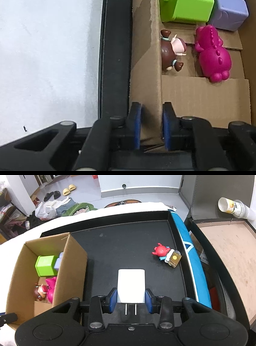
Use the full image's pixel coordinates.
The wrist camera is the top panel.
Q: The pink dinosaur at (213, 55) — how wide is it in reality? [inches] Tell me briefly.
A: Around 1.4 inches, I'd say.
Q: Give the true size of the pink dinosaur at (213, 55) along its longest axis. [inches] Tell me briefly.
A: Approximately 2.7 inches.
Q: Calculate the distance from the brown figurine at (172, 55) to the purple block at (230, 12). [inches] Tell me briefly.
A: The distance is about 3.8 inches.
